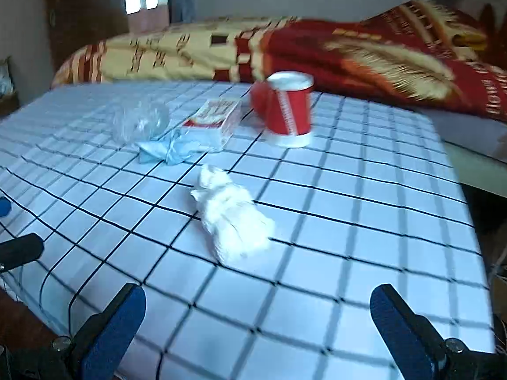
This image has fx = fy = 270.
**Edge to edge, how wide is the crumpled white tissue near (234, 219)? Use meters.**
0.042 m

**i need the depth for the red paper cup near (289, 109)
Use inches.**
11.8 in

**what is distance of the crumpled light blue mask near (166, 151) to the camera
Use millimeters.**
295 mm

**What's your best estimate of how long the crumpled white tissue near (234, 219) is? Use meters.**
0.076 m

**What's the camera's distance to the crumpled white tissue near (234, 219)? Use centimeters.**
19.5 cm

